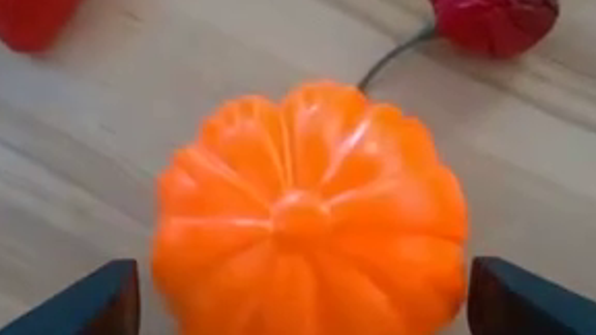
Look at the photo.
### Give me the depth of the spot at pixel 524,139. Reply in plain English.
By my estimate, the spot at pixel 524,139 is 13.4 cm from the camera.

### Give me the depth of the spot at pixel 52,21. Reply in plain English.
By my estimate, the spot at pixel 52,21 is 14.0 cm from the camera.

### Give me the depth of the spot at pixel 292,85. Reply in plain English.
By my estimate, the spot at pixel 292,85 is 14.1 cm from the camera.

